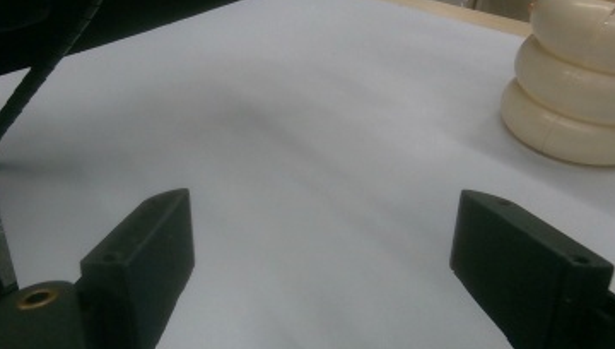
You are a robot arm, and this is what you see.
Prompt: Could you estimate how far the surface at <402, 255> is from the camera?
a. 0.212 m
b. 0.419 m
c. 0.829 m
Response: a.

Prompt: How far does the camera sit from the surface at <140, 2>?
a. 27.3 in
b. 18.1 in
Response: a.

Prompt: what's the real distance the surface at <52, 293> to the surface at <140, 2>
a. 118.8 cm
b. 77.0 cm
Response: b.

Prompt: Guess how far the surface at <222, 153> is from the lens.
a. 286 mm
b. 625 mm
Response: a.

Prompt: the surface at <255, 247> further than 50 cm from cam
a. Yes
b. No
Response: b.

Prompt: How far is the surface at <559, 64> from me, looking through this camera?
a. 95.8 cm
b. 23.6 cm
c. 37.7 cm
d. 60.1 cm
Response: b.

